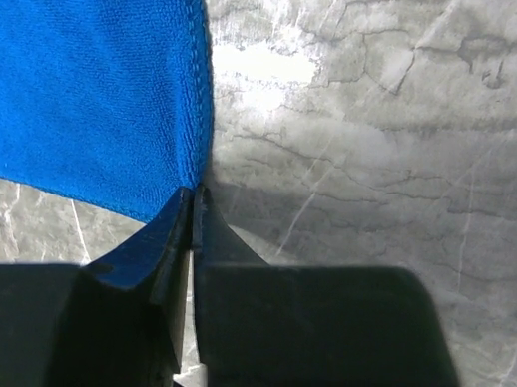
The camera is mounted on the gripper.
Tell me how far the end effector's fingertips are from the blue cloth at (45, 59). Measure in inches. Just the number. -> 3.3
